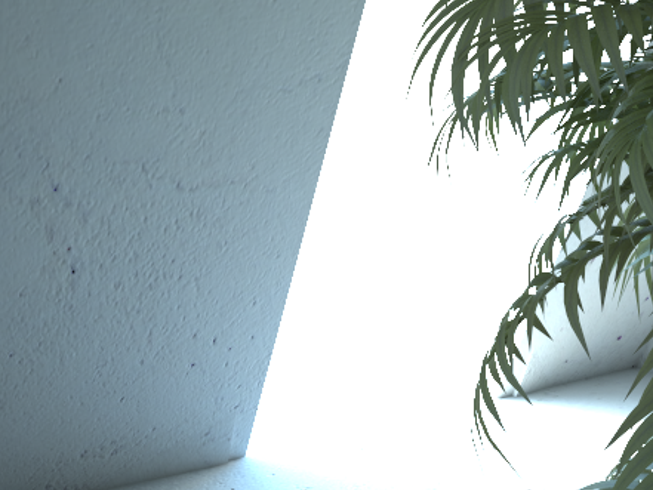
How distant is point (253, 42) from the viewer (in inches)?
85.0

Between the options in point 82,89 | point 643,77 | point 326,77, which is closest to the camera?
point 643,77

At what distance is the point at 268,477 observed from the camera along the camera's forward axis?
9.45 ft

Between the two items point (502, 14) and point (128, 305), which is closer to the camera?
point (502, 14)

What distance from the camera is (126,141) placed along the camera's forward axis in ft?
7.26

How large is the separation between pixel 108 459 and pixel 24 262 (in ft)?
2.15

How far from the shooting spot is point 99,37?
80.3 inches

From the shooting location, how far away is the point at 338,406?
3260 millimetres

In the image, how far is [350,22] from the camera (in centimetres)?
221

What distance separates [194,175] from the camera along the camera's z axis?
2.33 metres

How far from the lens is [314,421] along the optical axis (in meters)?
3.19

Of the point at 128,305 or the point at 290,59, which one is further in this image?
the point at 128,305

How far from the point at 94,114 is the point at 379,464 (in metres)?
1.13

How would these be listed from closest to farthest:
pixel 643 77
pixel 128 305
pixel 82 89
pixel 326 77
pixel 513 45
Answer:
pixel 513 45 < pixel 643 77 < pixel 82 89 < pixel 326 77 < pixel 128 305

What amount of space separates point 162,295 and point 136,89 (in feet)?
1.69

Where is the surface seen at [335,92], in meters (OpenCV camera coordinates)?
(0.02, -0.27, 2.31)

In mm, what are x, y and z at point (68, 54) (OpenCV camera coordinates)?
(-392, -294, 2040)

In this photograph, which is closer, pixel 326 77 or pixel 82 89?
pixel 82 89

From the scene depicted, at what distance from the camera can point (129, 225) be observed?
236 cm

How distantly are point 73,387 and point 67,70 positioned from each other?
0.78 m

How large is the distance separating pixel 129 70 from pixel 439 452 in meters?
1.25

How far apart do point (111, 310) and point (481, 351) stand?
3.77ft

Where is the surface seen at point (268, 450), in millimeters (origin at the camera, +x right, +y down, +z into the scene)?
(-127, 463, 3053)
